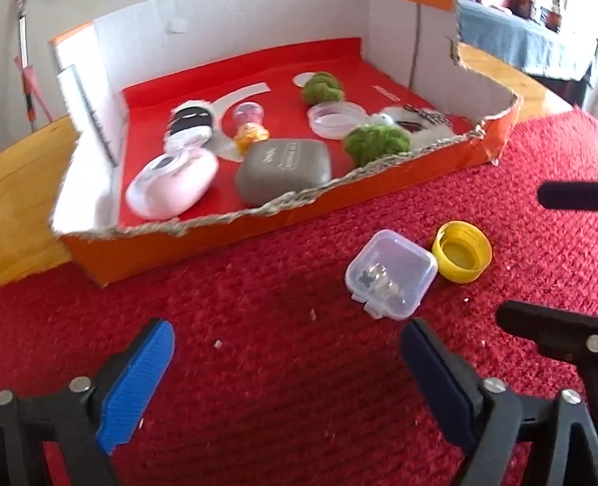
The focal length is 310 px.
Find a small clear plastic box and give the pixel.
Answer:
[391,274]

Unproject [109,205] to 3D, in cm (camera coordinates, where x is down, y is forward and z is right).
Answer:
(-2.4, 17.2, -12.2)

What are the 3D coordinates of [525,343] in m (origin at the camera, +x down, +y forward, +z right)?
(0.048, 0.112, 0.108)

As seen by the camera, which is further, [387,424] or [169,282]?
[169,282]

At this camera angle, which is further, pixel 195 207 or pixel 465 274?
pixel 195 207

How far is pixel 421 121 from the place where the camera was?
0.606 ft

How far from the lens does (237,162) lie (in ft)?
0.625

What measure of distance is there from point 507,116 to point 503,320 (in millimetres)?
117

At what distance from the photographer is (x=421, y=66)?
0.231 metres

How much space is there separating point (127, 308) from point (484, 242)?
178 millimetres

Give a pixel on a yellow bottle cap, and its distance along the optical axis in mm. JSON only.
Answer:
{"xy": [462, 252], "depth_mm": 143}

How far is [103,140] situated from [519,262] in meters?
0.283

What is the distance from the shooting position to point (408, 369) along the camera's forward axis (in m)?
0.112

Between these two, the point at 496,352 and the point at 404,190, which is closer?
the point at 496,352

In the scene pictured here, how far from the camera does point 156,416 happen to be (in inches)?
3.97

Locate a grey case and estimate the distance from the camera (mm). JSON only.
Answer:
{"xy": [285, 176], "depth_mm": 146}

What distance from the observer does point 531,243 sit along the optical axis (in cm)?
14.6

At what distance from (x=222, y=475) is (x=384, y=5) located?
36.6cm

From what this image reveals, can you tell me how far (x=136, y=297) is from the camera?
135 mm

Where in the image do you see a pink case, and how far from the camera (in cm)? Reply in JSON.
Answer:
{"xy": [174, 183], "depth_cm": 14.1}

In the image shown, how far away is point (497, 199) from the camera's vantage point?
0.168 m

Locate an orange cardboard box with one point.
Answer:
(285, 219)
